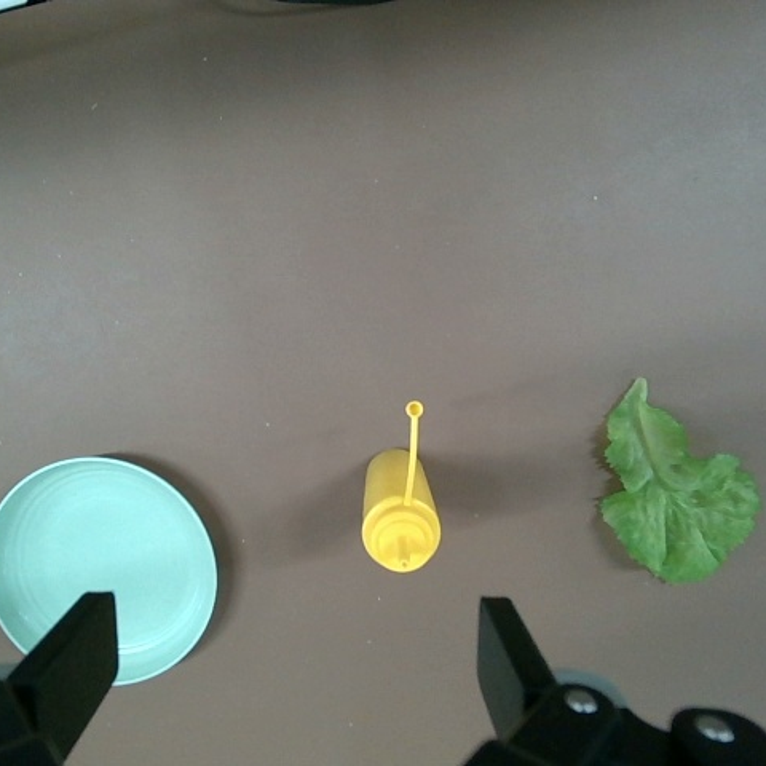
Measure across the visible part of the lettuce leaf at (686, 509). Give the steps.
Physical size: about 13.4 cm
Edge pixels: (610, 444), (731, 548)
Size in pixels = sqrt((731 - 610)^2 + (548 - 444)^2) = 160 px
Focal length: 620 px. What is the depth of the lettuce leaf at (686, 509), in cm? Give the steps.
Depth = focal length * physical size / size in pixels = 620 * 13.4 / 160 = 51.9 cm
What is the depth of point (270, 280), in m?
0.50
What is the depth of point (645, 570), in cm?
51.6
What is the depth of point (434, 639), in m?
0.53
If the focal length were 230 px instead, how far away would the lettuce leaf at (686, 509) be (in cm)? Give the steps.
Depth = focal length * physical size / size in pixels = 230 * 13.4 / 160 = 19.3 cm
